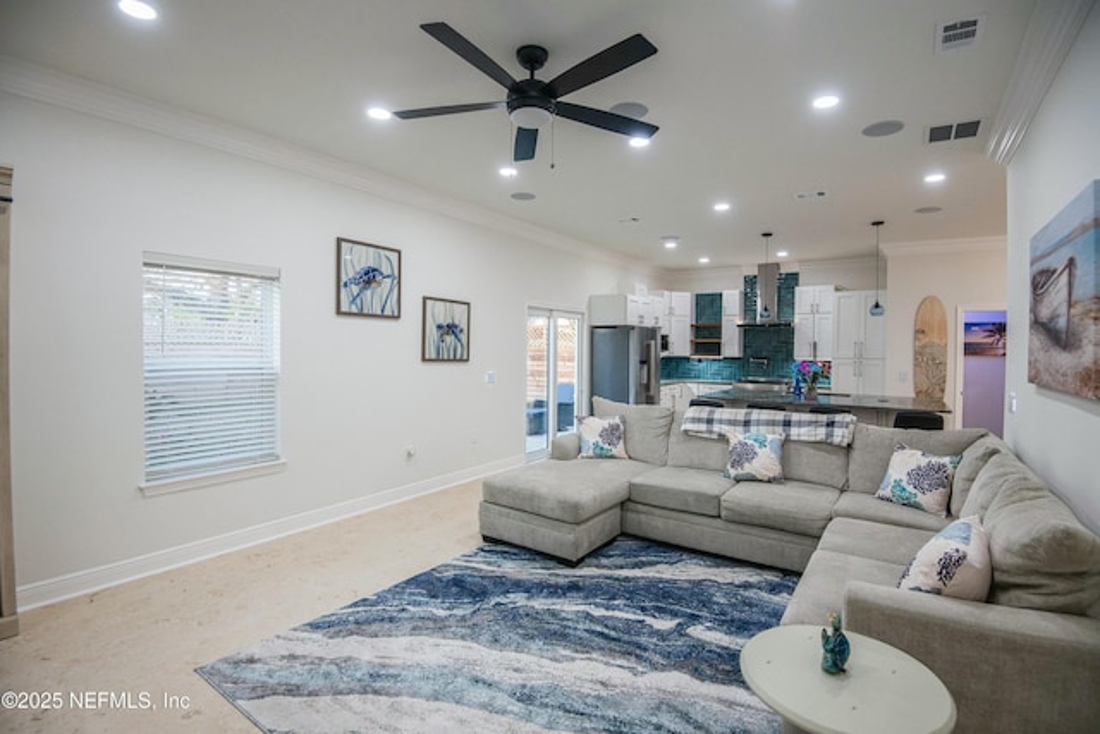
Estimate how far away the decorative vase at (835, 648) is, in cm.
148.5
